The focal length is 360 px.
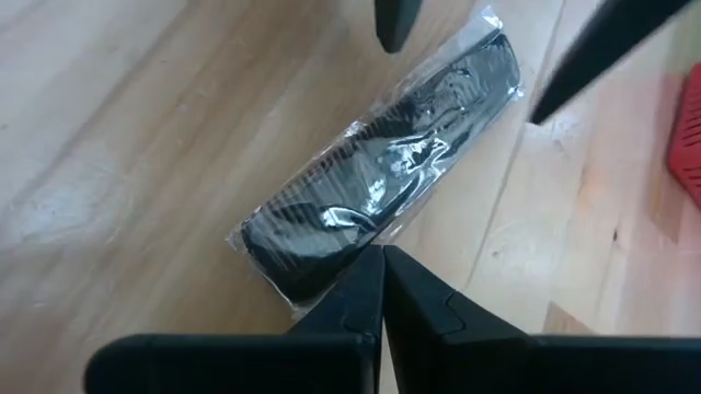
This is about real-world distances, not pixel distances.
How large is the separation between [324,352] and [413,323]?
4.0cm

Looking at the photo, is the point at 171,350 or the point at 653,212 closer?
the point at 171,350

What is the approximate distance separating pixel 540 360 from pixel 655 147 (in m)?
0.146

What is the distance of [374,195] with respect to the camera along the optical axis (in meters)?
0.108

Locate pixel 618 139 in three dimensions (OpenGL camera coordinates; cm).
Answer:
(9.6, 2.2, -12.7)

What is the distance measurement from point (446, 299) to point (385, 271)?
20 millimetres

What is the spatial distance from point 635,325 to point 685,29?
0.126 metres

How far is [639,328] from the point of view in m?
0.128

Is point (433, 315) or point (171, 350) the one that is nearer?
point (171, 350)

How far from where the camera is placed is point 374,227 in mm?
107

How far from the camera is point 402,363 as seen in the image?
0.259 ft

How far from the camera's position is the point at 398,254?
0.094m

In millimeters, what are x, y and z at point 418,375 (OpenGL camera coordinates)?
(13, -34, -68)

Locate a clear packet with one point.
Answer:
(383, 164)

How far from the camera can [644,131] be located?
13.3 cm

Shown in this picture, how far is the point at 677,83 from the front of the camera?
0.145m

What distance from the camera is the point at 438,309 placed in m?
0.066

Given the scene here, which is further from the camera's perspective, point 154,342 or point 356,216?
point 356,216
